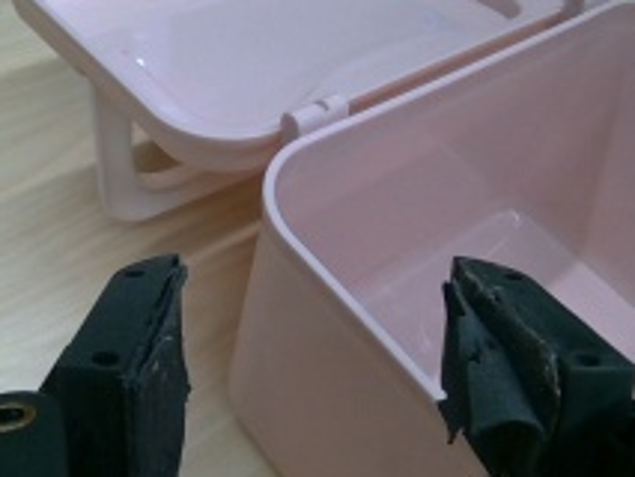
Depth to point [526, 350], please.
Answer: roughly 0.085m
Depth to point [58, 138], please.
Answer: roughly 0.332m
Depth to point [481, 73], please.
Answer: roughly 0.232m
